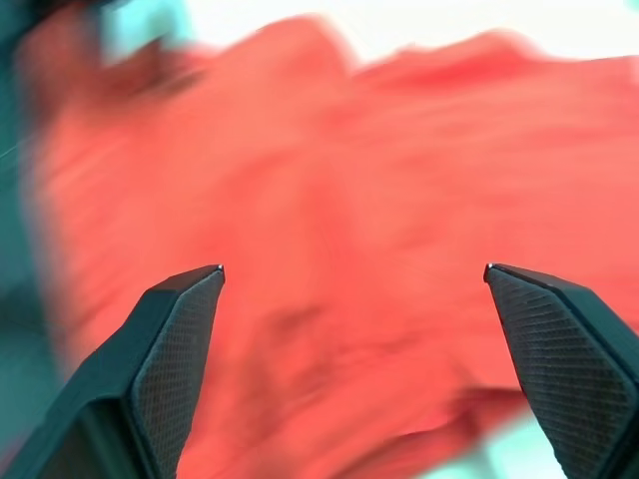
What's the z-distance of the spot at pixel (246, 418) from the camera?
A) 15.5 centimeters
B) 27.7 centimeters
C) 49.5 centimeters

A)

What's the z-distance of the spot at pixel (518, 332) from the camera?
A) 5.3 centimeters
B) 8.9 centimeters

B)

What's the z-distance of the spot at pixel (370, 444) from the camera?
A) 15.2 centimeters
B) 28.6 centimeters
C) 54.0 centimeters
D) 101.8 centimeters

A)

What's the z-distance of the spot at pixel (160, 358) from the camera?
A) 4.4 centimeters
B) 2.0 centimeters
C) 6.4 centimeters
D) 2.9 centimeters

C)

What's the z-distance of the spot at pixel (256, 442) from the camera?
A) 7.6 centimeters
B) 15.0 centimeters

B)

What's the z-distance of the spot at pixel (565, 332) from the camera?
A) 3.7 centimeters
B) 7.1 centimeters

B)

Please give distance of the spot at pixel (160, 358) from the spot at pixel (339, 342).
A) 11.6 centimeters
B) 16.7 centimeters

A)

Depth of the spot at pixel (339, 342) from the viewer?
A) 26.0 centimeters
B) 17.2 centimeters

B)

